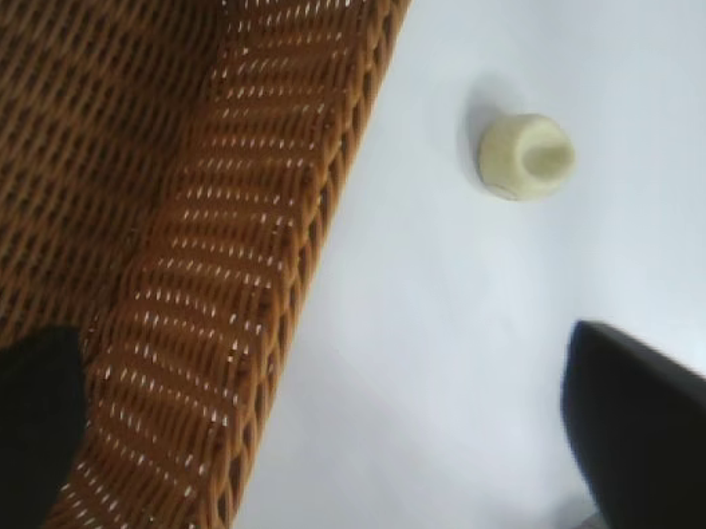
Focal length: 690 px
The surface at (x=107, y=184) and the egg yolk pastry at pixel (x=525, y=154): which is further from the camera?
The egg yolk pastry at pixel (x=525, y=154).
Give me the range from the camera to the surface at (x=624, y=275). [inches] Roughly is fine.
Approx. 22 in.
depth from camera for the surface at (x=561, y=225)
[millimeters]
Approx. 503 mm.
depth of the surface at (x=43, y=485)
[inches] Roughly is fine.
Approx. 4 in.
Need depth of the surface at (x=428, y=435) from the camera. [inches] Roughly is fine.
Approx. 17 in.
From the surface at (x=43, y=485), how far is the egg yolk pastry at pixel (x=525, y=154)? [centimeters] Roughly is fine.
Approx. 36 cm.
